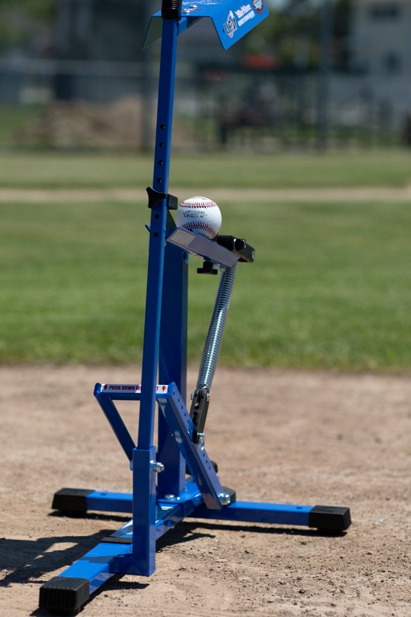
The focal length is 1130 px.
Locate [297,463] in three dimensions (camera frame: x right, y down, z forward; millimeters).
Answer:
(443, 747, 5428)

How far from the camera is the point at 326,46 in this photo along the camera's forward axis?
29.5 metres

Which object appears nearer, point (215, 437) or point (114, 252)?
point (215, 437)

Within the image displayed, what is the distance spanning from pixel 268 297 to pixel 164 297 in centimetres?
577

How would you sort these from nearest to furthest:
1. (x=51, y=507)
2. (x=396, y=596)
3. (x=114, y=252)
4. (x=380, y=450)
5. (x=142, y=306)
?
(x=396, y=596), (x=51, y=507), (x=380, y=450), (x=142, y=306), (x=114, y=252)

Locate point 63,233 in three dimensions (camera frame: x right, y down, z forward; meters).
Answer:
(-1.79, -0.95, 14.23)

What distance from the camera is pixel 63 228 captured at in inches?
578

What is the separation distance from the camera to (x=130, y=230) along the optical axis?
14688mm

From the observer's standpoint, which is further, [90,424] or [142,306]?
[142,306]

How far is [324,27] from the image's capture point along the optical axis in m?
29.2

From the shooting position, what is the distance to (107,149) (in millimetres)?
29696

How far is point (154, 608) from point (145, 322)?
913mm

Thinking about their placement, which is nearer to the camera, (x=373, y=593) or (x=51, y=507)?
(x=373, y=593)

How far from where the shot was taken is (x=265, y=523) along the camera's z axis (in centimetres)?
452

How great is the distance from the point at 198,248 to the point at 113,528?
1260 mm

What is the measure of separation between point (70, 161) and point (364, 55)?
1374 centimetres

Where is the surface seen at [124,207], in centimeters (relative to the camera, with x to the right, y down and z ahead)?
(-123, -154, 1733)

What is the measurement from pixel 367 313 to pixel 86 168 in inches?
626

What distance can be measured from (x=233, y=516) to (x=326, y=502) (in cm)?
56

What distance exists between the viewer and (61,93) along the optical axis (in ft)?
103

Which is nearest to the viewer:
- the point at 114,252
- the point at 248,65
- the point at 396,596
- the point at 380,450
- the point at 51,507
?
the point at 396,596

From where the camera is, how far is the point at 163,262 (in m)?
3.84

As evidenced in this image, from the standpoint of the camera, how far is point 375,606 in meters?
3.61
